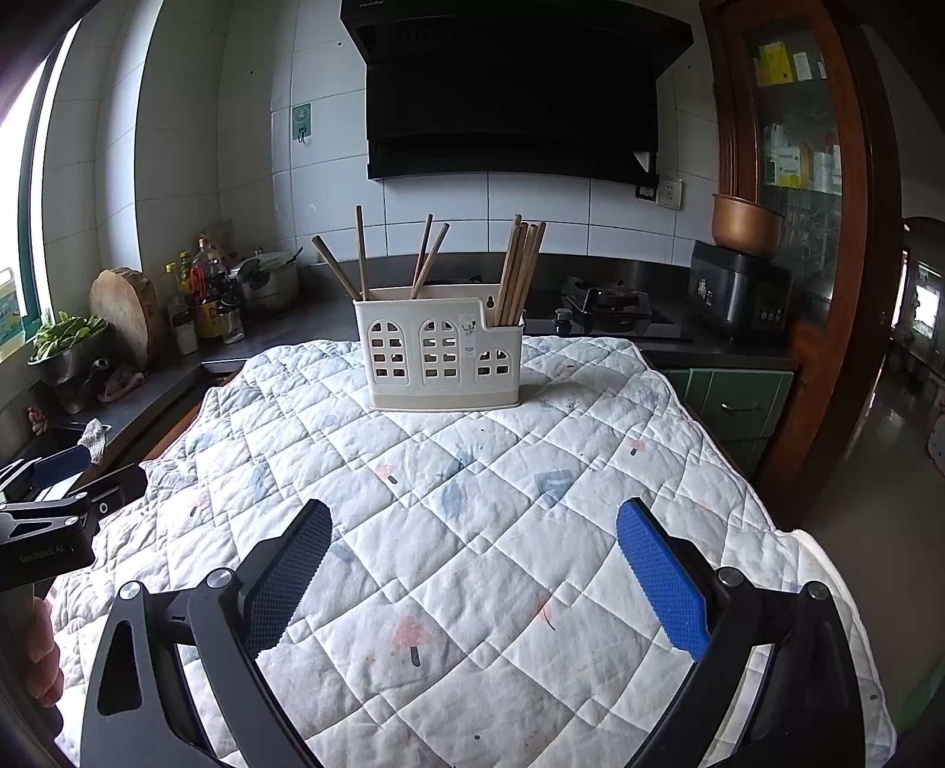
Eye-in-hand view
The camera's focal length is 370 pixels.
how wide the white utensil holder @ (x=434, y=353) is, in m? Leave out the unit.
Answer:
0.188
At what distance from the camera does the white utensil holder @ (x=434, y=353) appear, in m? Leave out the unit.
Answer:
0.416
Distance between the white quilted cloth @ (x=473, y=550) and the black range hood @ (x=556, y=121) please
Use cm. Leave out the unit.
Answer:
110.8
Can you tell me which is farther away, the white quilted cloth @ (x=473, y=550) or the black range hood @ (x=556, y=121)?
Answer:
black range hood
